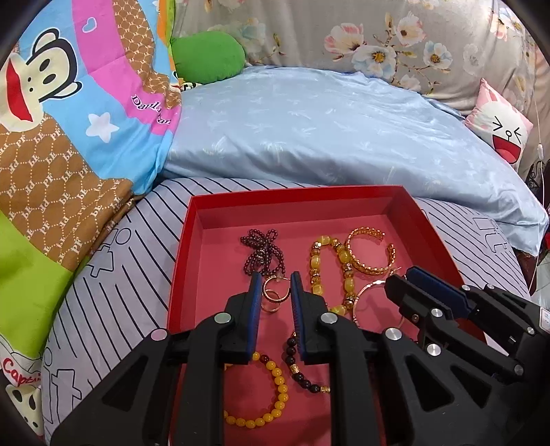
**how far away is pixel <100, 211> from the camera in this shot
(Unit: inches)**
About 7.5 in from the camera.

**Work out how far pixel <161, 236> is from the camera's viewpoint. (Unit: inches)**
It's 8.7 in away.

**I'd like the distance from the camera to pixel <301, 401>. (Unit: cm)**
11.5 cm.

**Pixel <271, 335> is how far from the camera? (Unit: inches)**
I'd estimate 6.1 in.

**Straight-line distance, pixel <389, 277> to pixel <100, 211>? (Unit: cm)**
Approximately 29.8 cm.

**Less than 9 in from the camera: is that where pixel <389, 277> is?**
yes

